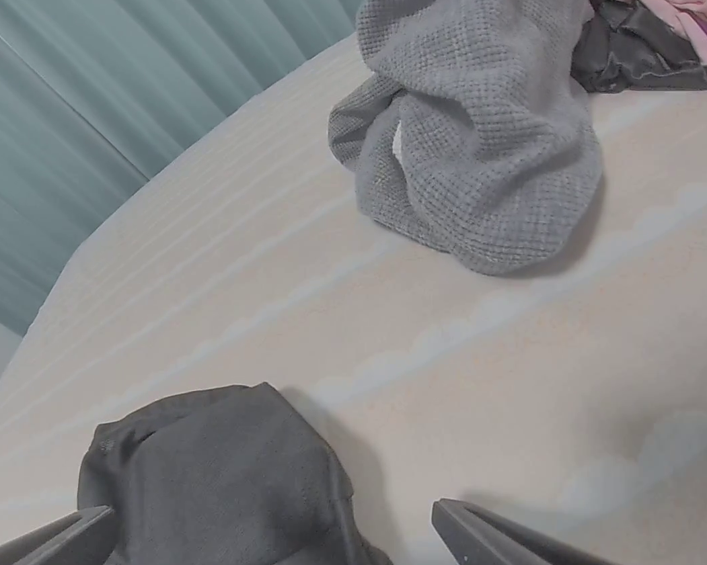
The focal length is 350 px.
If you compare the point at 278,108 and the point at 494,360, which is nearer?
the point at 494,360

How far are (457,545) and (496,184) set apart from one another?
116 mm

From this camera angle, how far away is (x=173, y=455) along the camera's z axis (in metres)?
0.14

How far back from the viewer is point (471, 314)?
151 mm

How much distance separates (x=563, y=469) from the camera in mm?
97

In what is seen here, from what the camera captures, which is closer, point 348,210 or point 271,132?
point 348,210

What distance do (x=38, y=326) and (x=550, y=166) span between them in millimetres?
1076

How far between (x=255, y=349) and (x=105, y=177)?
1584 mm

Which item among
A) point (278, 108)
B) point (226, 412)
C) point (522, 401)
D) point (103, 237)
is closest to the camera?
point (522, 401)

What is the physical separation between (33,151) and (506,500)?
189.7 cm

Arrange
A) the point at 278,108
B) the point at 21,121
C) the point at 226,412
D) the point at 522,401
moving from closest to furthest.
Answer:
the point at 522,401
the point at 226,412
the point at 278,108
the point at 21,121

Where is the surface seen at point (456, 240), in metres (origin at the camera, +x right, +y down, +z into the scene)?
(0.042, -0.017, 0.145)

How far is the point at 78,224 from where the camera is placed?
4.560 ft

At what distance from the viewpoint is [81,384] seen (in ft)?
0.98

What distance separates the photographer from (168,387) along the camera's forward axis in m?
0.22

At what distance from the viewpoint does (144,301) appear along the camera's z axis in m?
0.34

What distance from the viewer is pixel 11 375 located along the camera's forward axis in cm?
57.0

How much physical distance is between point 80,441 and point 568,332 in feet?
1.17

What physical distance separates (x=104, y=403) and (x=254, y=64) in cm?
130.6

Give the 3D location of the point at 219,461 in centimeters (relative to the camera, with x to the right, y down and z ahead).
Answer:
(-5.5, 7.6, 12.8)

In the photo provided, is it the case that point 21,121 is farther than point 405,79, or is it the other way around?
point 21,121

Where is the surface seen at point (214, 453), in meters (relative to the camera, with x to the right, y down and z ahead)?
(-0.059, 0.075, 0.132)

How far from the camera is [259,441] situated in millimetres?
126
